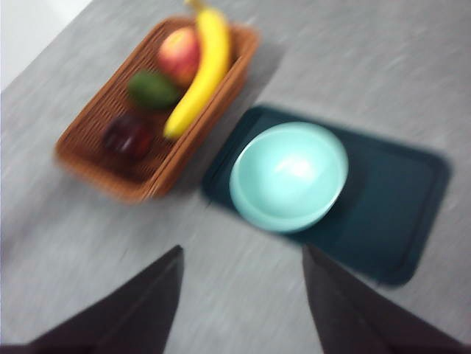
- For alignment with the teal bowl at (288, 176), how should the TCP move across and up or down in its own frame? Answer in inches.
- Right by 2.3 inches / down by 3.1 inches
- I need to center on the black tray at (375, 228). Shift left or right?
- Right
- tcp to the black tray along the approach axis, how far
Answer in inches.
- Around 8.3 inches
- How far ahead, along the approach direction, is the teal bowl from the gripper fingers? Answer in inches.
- Around 11.0 inches
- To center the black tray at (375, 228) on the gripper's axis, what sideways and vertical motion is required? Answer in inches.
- Right by 5.7 inches / down by 4.4 inches
